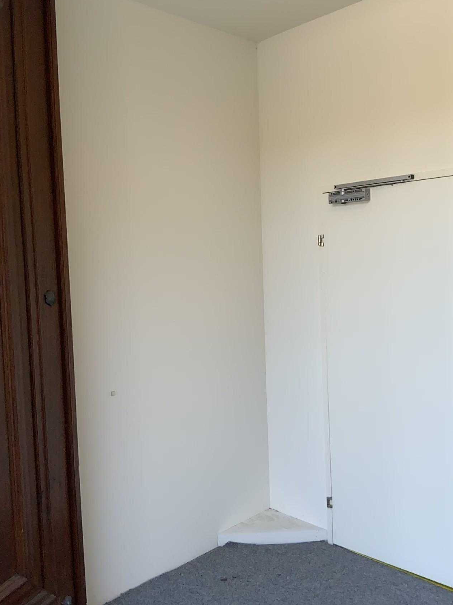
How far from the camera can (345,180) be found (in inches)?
121

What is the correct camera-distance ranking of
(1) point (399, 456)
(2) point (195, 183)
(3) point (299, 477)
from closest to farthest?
1. (1) point (399, 456)
2. (2) point (195, 183)
3. (3) point (299, 477)

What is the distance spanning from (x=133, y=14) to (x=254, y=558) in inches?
115

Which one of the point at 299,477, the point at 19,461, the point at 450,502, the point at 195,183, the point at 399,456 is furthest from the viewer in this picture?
the point at 299,477

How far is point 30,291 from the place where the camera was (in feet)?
7.28

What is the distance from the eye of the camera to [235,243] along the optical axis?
3.46m

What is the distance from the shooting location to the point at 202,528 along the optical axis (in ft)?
11.0

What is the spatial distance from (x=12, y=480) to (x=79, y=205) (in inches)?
48.7

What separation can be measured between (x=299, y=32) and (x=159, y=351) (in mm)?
1936

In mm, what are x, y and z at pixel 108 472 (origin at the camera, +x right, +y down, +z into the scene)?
(-581, 838, 2885)

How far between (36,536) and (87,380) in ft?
2.41

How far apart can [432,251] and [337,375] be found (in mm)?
877

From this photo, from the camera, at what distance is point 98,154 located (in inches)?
109

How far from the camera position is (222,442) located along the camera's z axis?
11.3 feet

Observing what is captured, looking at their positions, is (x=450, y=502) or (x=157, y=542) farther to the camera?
(x=157, y=542)

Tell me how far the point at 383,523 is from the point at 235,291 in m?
1.52

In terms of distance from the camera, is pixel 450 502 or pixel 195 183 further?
pixel 195 183

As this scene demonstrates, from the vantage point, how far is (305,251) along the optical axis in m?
3.30

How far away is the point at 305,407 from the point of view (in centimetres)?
340

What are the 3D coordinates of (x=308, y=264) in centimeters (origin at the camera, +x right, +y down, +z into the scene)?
(47, -22, 329)

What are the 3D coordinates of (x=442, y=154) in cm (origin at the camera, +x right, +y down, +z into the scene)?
(102, -70, 268)

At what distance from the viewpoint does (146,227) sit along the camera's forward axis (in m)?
2.97

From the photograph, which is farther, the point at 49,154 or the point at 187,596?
the point at 187,596
